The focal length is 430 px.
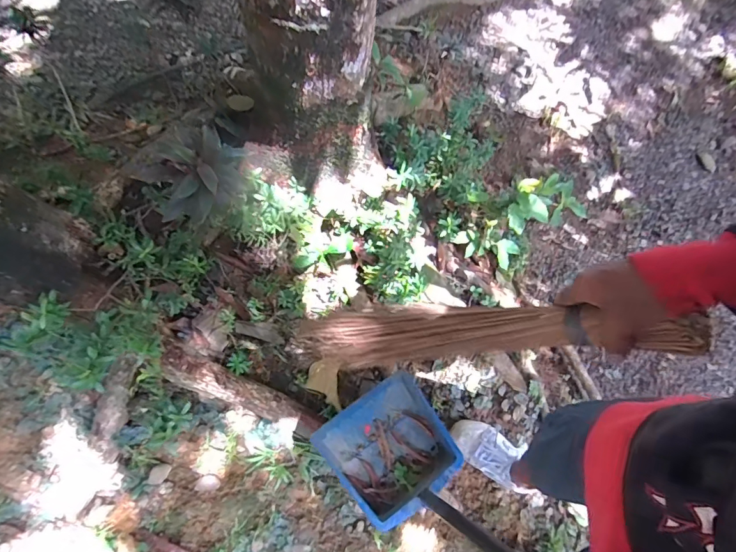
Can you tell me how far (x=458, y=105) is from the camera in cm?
187.8

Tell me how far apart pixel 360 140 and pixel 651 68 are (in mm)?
2127

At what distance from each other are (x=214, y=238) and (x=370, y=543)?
88.5 cm

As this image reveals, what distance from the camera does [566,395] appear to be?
4.280 ft

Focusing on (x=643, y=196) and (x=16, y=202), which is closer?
(x=16, y=202)

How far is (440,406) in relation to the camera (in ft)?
3.860

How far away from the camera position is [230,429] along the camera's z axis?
108.0 cm

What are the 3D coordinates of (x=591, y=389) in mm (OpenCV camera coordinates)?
(708, 360, 1351)

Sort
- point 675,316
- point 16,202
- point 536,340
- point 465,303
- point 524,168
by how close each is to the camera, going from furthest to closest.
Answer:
point 524,168
point 465,303
point 16,202
point 536,340
point 675,316

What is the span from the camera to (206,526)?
1039 mm

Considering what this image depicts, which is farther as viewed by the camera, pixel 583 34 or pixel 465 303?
pixel 583 34

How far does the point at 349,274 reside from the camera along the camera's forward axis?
3.717 ft

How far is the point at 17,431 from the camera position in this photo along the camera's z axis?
105.3 cm

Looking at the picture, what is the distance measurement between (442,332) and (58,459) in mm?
1029

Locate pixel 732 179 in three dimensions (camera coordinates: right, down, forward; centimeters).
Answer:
(178.1, -47.3, 208.1)

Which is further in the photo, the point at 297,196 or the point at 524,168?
the point at 524,168

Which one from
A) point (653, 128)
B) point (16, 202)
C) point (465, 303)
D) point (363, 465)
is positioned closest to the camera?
point (16, 202)

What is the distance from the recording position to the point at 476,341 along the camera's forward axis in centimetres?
55.2

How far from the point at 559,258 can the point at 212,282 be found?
1339 mm

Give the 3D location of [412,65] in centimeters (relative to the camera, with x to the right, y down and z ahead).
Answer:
(20.4, -96.7, 195.6)

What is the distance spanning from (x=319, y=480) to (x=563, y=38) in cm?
247.0

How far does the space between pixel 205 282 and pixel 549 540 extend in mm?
1148

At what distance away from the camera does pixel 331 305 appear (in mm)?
1181
